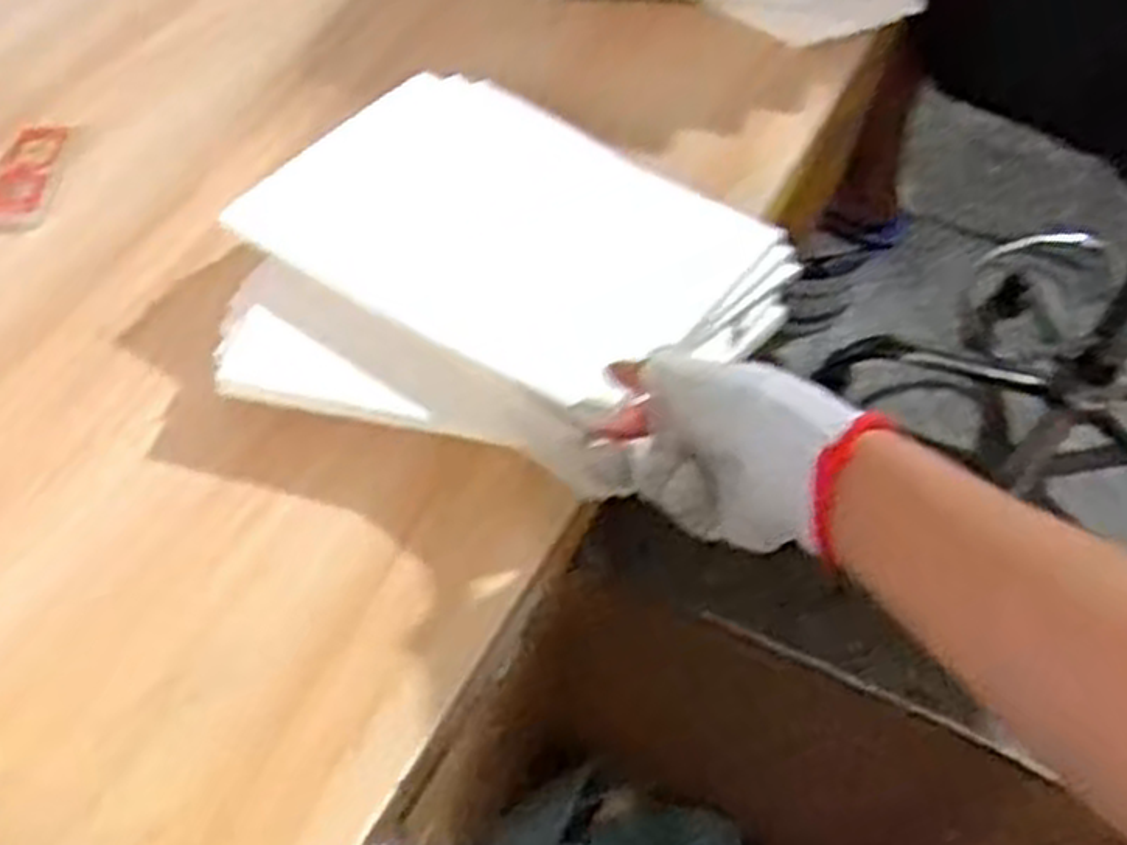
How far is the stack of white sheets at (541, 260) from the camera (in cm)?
68.4
